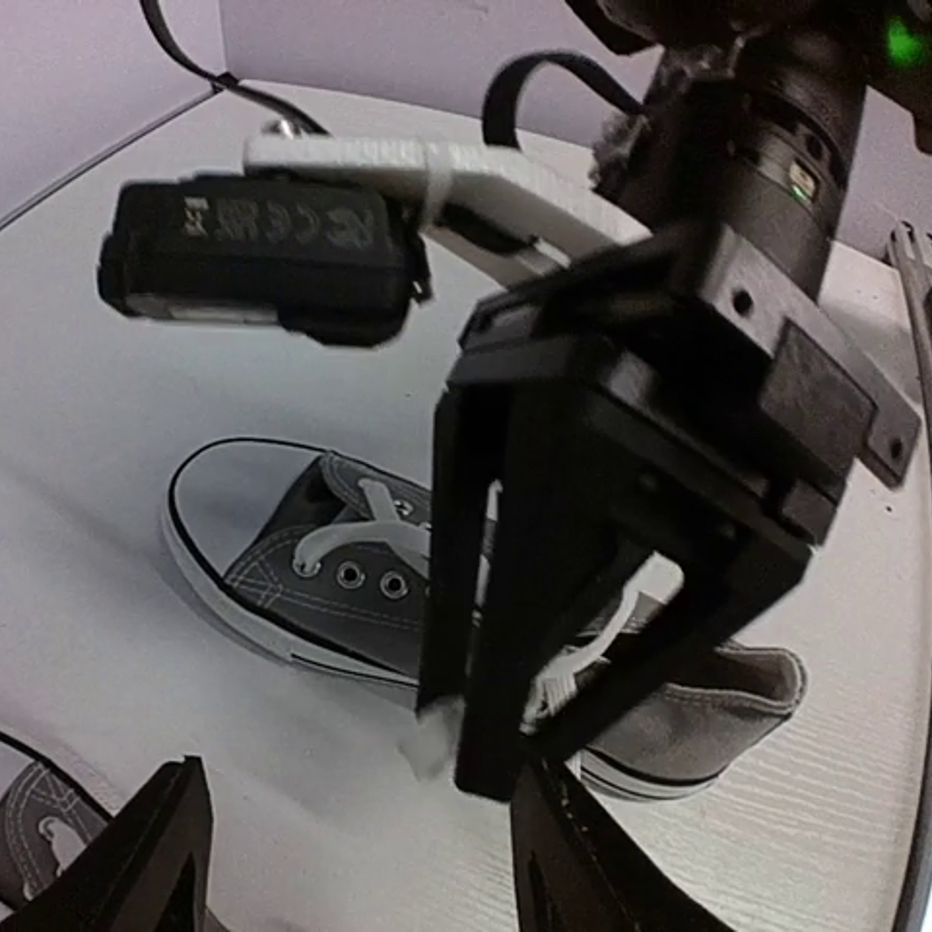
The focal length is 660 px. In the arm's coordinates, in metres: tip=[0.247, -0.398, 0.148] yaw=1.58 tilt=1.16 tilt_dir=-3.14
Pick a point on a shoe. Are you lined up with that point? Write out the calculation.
Shoe: pixel (301, 542)
Going straight down, the gripper lands at: (372, 869)
Gap right in the picture ≈ -0.024 m
Gap up in the picture ≈ 0.103 m
Picture right, in the arm's axes = (cos(yaw), sin(yaw)) = (cos(1.58), sin(1.58)) = (-0.009, 1.000)
Picture up, in the arm's axes = (-sin(yaw), cos(yaw)) = (-1.000, -0.009)
Move = gap right × picture right + gap up × picture up = -0.024 × (-0.009, 1.000) + 0.103 × (-1.000, -0.009) = (-0.103, -0.025) m
New position = tip + move = (0.247, -0.398) + (-0.103, -0.025) = (0.144, -0.423) m
Length of the move = √((-0.103)² + (-0.025)²) = 0.106 m
Lined up (within 0.02 m)? 0.106 ≥ 0.02, so no
